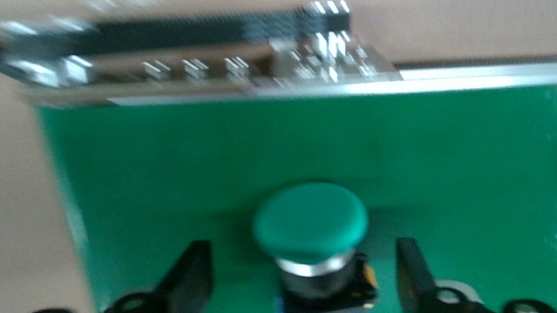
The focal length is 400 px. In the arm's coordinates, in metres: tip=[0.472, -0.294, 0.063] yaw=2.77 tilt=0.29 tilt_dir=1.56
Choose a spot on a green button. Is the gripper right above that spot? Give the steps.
Green button: at (311, 222)
Where the gripper would land: (304, 254)
Offset right in the image ≈ 0.004 m
Offset up in the image ≈ 0.021 m
Image right, in the arm's axes = (cos(yaw), sin(yaw)) = (cos(2.77), sin(2.77)) = (-0.932, 0.363)
Image up, in the arm's axes = (-sin(yaw), cos(yaw)) = (-0.363, -0.932)
Move = offset right × image right + offset up × image up = 0.004 × (-0.932, 0.363) + 0.021 × (-0.363, -0.932) = (-0.011, -0.018) m
Goal = tip + move = (0.472, -0.294) + (-0.011, -0.018) = (0.461, -0.312) m
Distance to move = √((-0.011)² + (-0.018)²) = 0.021 m
Lined up (within 0.02 m)? 0.021 ≥ 0.02, so no
